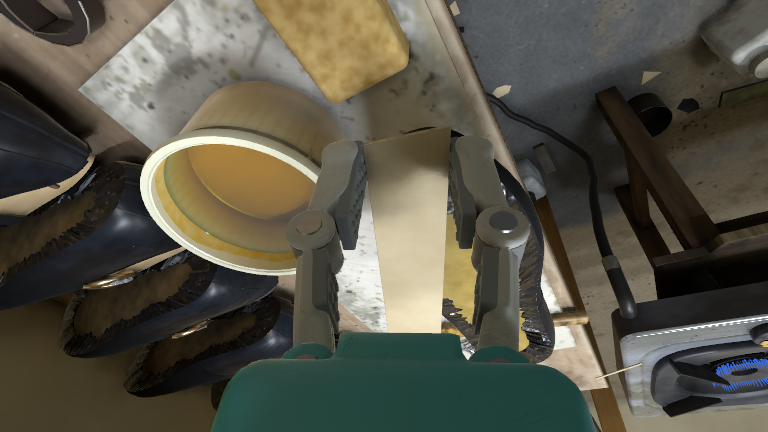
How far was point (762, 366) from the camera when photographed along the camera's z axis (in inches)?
19.11

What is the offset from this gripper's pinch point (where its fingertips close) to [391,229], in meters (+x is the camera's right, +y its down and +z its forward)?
(-0.004, 0.017, 0.029)

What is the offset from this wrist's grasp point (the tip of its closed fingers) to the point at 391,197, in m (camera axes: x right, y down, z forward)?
(-0.004, 0.005, 0.016)

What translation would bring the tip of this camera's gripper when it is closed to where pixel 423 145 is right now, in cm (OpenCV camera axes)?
(0.5, -1.0, -0.1)

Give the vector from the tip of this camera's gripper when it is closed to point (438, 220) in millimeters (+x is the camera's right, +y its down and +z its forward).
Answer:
(13, 13, 24)

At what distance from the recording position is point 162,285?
1.099ft

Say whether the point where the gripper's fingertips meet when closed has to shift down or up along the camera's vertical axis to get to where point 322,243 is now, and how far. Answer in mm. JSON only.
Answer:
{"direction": "down", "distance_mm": 19}

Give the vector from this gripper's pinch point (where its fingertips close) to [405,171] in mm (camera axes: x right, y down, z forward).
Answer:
(0, -3, 7)

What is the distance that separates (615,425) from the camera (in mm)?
620

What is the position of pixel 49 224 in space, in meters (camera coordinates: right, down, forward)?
(-0.248, 0.006, 0.282)

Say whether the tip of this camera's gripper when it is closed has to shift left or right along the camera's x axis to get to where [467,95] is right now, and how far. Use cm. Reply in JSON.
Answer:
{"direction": "right", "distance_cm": 4.3}

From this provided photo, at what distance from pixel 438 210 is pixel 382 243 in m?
0.03

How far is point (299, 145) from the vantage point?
20.1 centimetres

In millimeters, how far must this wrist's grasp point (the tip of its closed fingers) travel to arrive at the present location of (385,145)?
12

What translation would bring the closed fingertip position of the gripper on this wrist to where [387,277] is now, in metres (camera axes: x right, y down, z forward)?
(-0.006, 0.040, 0.054)

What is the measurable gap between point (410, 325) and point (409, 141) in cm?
12.1

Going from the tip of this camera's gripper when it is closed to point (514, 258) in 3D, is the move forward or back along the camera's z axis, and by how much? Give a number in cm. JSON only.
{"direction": "back", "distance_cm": 3.0}

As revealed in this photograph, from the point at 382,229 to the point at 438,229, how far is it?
22 mm

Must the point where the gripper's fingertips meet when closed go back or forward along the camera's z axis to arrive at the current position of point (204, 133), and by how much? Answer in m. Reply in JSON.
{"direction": "forward", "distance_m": 0.061}

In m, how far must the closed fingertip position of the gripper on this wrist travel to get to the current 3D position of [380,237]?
0.04
